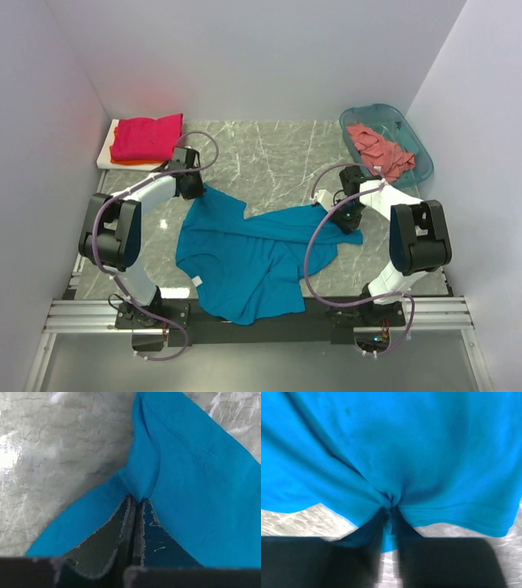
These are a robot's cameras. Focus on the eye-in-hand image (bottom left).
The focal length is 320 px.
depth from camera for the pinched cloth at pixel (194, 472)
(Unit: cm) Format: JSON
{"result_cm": 18.7}
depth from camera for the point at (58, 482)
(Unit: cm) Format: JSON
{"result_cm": 17.4}
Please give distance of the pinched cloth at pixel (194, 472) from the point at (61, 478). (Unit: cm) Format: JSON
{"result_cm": 7.5}
